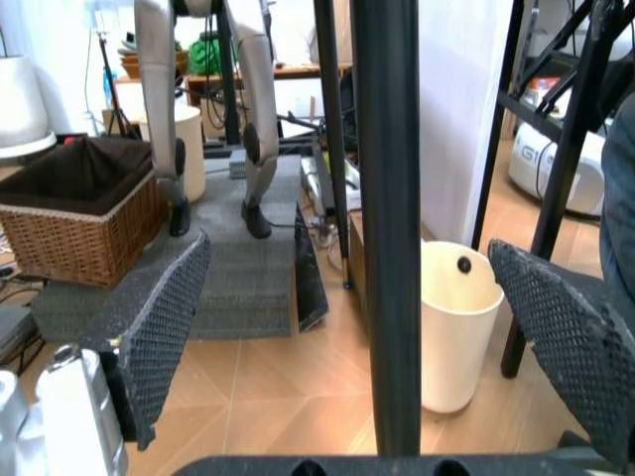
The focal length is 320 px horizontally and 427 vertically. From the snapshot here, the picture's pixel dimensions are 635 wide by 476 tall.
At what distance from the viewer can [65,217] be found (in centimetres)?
89.2

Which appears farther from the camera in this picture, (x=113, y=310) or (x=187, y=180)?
(x=187, y=180)

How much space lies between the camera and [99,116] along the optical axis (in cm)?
242.3

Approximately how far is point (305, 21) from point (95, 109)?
65.19 inches

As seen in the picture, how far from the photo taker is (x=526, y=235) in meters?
1.366

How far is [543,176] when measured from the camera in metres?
1.502

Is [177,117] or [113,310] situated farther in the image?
[177,117]

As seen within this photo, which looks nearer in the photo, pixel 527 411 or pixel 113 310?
pixel 113 310

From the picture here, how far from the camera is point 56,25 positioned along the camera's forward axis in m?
2.233

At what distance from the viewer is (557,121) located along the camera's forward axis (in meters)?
0.686

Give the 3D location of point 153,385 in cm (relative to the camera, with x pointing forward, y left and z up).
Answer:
(8.4, 4.2, -2.9)

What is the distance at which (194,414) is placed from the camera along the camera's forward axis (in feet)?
2.621

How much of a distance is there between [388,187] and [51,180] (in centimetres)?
122.1

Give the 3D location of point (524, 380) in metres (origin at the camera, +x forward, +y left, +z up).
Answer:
(0.844, -0.561, -0.283)

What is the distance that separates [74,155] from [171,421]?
843 mm

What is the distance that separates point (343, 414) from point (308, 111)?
1734 mm

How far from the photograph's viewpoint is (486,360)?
2.930ft

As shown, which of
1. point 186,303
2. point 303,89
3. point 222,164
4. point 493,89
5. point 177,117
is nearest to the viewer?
point 186,303

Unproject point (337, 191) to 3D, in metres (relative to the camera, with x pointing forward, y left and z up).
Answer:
(0.992, -0.073, 0.108)

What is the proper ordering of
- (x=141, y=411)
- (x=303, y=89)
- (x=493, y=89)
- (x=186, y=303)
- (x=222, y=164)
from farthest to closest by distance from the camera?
(x=303, y=89) > (x=222, y=164) > (x=493, y=89) > (x=186, y=303) > (x=141, y=411)

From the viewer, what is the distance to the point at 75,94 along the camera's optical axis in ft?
7.802

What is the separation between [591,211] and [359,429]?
1.367 m

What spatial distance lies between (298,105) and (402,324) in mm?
2054
